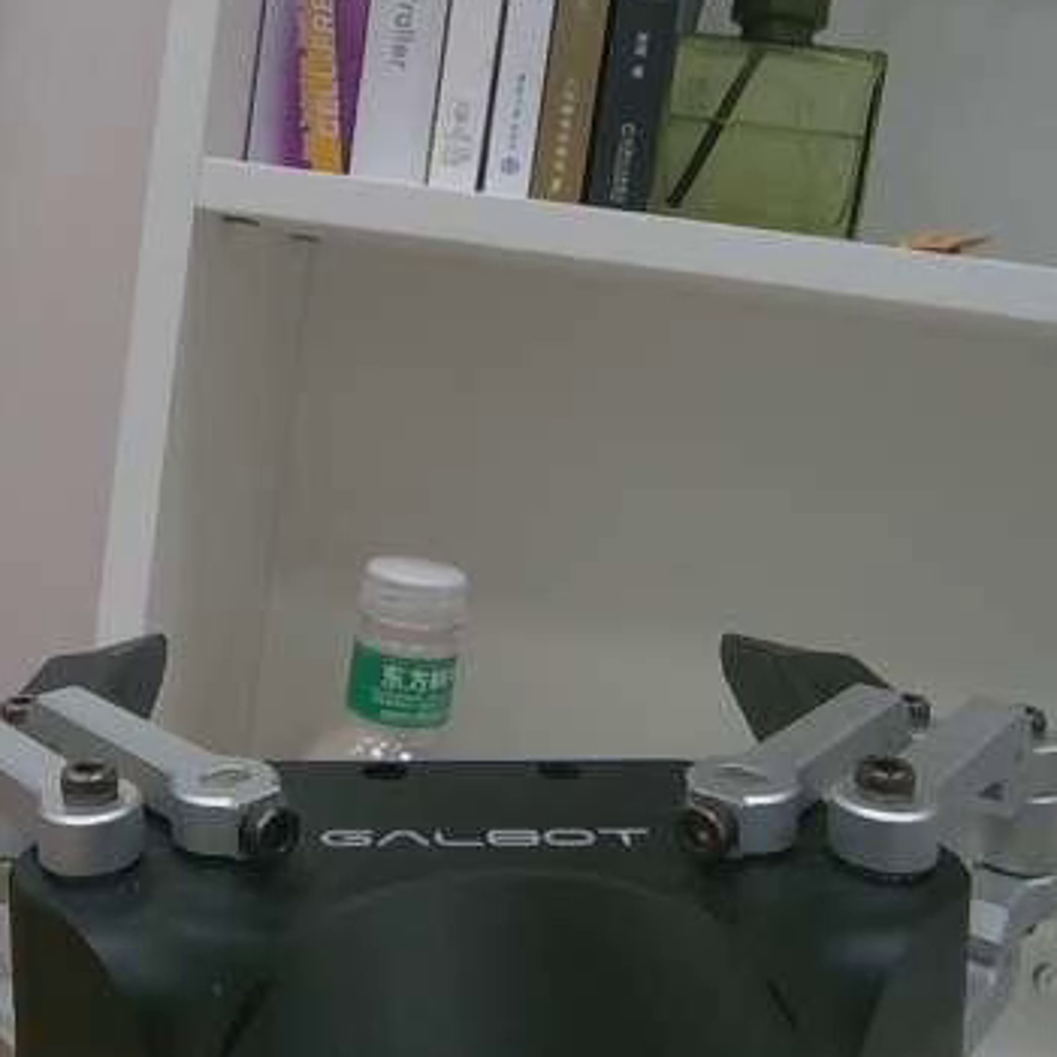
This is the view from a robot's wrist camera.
Would the green label make it through a 0.65 inches-wide passage?
Options: No | Yes
No
Estimate how far the green diffuser bottle at [774, 110] lies from the green label at [403, 693] in the physical scene.
Options: 5.4 inches | 23.3 inches | 48.3 inches | 11.2 inches
11.2 inches
Please tell me how long the green label is.
Options: 0.7 inches | 0.2 inches | 1.6 inches | 0.3 inches
1.6 inches
Find the distance between the green label and the camera.
Options: 33.9 inches | 17.3 inches
17.3 inches
what depth is the green diffuser bottle at [774, 110] at
Options: 41.2 inches | 19.6 inches
19.6 inches
